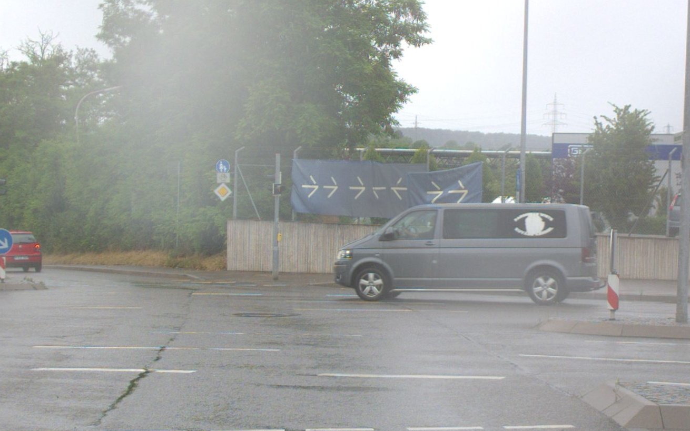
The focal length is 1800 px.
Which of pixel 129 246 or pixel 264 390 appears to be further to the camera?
pixel 129 246

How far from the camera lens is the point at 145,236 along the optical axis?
7132 centimetres

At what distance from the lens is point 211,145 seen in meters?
60.8

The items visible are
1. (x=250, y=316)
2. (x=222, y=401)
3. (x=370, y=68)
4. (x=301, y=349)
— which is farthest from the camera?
(x=370, y=68)

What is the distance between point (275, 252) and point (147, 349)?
3065 centimetres

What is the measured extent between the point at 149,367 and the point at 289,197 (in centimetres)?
3634

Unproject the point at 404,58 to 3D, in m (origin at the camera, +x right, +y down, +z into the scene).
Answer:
(1.88, -4.96, 57.33)

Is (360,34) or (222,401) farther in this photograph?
(360,34)

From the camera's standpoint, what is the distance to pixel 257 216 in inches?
2160

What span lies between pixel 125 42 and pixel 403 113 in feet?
69.3

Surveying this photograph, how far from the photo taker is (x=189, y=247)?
62.7 metres

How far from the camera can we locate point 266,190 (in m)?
55.4

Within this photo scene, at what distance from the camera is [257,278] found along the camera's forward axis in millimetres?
47356

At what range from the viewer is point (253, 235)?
52513mm

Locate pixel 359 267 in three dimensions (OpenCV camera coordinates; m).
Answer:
(0.40, 1.41, 49.56)

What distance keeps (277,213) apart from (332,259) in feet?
15.5

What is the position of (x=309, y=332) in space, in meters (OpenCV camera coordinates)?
(-0.48, 1.59, 24.63)

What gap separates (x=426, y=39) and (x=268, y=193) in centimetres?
699

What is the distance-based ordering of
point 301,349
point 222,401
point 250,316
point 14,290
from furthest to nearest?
point 14,290, point 250,316, point 301,349, point 222,401

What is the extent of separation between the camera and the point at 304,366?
61.8 ft

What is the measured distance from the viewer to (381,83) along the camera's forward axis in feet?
181

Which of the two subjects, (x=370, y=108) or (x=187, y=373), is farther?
(x=370, y=108)

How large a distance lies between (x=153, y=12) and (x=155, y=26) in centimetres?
95
